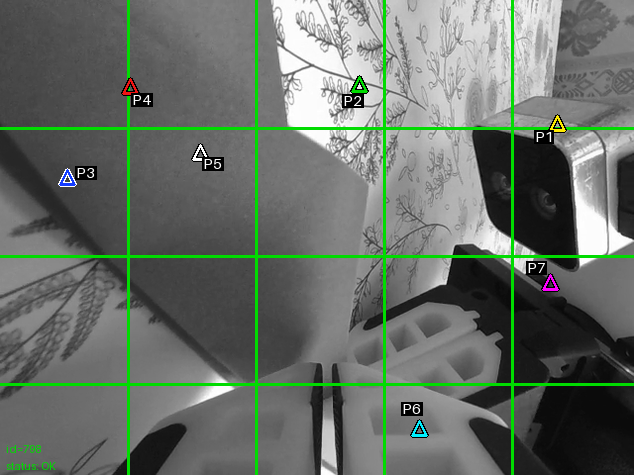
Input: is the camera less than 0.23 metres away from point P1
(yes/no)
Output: Yes
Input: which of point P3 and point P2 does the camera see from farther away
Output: Point P2
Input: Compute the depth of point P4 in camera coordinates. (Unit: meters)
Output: 0.065 metres
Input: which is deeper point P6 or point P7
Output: Point P7
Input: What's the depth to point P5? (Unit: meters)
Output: 0.076 metres
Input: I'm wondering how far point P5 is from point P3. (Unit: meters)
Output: 0.023 metres
